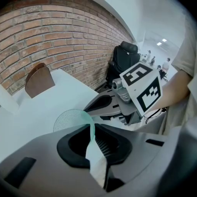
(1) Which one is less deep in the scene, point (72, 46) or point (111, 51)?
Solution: It's point (72, 46).
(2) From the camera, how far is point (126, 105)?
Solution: I'd estimate 10.5 centimetres.
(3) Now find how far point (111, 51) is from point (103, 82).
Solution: They're about 70.9 centimetres apart.
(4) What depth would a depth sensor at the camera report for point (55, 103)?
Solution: Depth: 21.6 centimetres.
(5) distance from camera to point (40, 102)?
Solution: 19.8 centimetres or so.
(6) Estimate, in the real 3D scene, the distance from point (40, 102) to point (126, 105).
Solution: About 34.0 centimetres apart.
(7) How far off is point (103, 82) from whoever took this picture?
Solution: About 140.9 centimetres from the camera.
